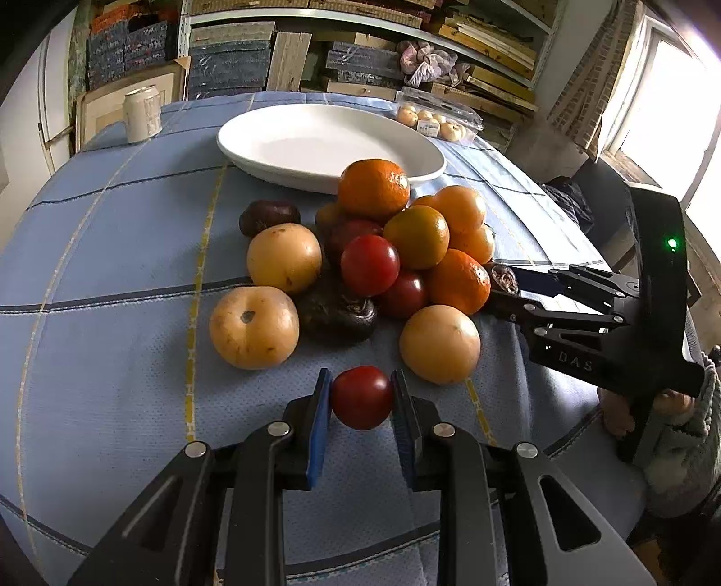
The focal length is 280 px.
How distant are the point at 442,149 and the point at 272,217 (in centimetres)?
37.3

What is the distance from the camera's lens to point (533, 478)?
0.162 ft

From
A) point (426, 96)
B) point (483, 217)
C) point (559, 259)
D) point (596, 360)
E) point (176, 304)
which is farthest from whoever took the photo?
point (426, 96)

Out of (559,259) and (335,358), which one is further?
(559,259)

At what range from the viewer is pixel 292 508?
96mm

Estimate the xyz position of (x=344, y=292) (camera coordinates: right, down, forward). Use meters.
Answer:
(-0.009, -0.008, 0.146)

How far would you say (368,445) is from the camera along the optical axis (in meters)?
0.122

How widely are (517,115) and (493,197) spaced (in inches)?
57.31

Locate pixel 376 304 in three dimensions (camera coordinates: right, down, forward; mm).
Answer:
(8, -1, 154)

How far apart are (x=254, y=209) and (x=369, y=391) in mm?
126

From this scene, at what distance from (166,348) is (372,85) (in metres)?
1.431

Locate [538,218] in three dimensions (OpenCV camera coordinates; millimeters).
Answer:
(258, -128, 330)

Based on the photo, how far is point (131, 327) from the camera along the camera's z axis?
12.4 cm

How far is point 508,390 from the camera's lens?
15.5 cm

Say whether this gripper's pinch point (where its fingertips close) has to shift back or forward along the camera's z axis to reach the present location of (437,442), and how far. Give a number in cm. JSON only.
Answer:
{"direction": "back", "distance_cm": 6.0}

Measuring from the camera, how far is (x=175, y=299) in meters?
0.143

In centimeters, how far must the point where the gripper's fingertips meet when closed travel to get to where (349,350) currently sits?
2.4

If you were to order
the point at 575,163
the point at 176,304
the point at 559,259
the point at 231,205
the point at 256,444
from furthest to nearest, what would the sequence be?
the point at 575,163, the point at 559,259, the point at 231,205, the point at 176,304, the point at 256,444

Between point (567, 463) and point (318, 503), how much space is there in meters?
0.159

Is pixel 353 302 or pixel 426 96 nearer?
pixel 353 302

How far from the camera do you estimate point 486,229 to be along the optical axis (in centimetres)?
18.6

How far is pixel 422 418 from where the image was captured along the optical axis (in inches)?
3.29

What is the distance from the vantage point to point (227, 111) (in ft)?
1.188

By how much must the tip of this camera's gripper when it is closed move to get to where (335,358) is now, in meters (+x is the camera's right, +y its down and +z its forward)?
(-0.014, -0.007, 0.016)

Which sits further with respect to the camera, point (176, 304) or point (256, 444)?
point (176, 304)

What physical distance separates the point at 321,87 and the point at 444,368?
1.466 meters

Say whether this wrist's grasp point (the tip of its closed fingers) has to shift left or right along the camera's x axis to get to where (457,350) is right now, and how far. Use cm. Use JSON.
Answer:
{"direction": "right", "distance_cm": 4.8}
